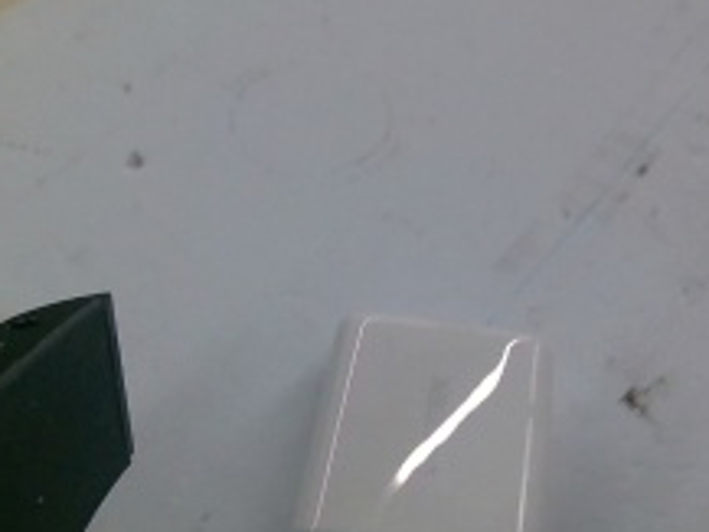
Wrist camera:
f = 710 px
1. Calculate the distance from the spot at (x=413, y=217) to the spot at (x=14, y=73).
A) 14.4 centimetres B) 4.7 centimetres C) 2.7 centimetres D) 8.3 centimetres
A) 14.4 centimetres
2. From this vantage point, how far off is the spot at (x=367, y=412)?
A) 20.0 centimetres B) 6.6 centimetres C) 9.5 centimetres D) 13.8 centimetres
D) 13.8 centimetres
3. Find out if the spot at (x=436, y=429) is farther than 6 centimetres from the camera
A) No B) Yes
B) Yes
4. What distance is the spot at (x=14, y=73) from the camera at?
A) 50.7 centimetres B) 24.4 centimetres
B) 24.4 centimetres
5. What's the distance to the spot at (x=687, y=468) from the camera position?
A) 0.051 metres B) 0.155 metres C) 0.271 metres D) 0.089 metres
B) 0.155 metres
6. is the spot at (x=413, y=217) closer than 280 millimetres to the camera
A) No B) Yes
B) Yes
